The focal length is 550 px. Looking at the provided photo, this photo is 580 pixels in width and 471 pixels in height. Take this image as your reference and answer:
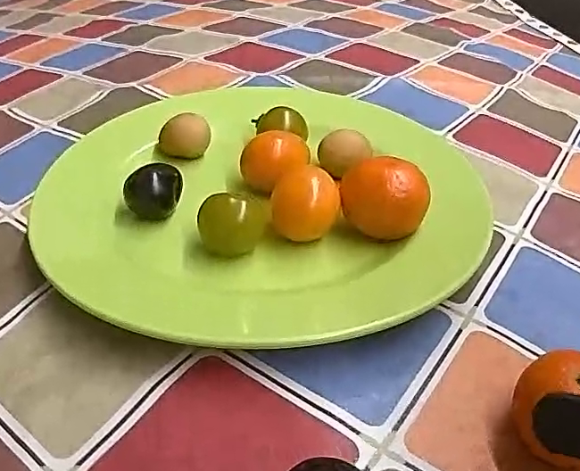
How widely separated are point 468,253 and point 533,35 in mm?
591

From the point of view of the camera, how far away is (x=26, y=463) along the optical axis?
0.157 metres

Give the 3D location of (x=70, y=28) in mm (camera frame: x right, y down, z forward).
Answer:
(-258, -257, 588)

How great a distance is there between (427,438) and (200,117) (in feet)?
0.687

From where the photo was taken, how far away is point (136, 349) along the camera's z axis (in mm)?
198

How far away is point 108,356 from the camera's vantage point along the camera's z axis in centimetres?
19.5

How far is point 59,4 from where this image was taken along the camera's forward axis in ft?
2.373

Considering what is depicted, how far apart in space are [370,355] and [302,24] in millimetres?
462

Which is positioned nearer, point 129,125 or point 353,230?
point 353,230

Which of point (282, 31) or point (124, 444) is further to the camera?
point (282, 31)

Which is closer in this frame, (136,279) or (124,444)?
(124,444)

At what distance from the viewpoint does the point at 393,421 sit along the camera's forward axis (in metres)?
0.176

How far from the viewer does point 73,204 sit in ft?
0.821

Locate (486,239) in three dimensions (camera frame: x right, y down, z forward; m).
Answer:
(0.085, 0.000, 0.228)

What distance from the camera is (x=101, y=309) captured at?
187 mm

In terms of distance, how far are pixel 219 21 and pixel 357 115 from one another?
1.026ft

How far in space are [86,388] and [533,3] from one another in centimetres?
86.6

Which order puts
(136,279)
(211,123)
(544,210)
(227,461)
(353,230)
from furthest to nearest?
(211,123), (544,210), (353,230), (136,279), (227,461)

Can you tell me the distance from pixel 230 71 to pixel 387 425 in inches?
13.25

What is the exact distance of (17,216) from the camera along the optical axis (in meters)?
0.271

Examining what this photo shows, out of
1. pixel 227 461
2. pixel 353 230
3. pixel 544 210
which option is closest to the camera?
pixel 227 461

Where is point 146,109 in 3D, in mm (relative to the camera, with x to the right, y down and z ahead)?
(-87, -80, 325)

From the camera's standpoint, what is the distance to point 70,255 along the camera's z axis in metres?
0.216
